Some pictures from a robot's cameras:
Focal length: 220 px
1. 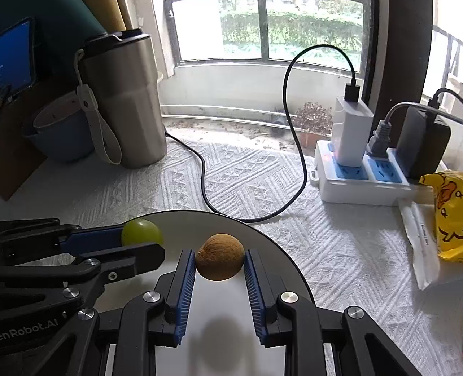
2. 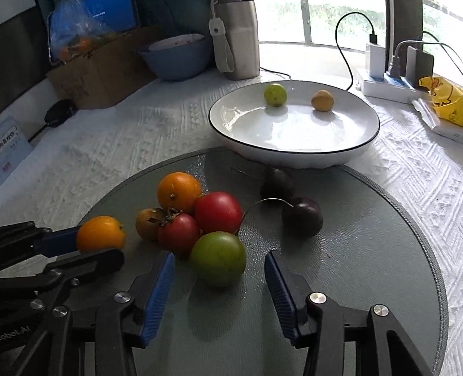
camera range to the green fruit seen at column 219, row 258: 0.112 metres
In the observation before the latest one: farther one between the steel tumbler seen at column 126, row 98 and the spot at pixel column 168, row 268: The steel tumbler seen at column 126, row 98
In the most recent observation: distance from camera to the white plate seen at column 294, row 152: 0.150 metres
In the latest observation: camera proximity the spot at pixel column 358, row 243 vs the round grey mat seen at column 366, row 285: The round grey mat seen at column 366, row 285
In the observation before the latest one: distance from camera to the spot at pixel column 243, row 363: 0.102 metres
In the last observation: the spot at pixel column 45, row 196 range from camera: 0.227 metres
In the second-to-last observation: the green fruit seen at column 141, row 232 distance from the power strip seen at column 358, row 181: 0.186 metres
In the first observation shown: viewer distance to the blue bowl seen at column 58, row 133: 0.221 metres
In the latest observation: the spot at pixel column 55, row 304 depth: 0.072 metres
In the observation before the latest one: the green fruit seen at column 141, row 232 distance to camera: 0.137 metres
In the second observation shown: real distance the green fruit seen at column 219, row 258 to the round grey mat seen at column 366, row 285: 0.092 metres
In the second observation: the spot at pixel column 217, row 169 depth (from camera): 0.202 metres
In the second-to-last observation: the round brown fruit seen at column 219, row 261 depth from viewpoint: 0.110 metres
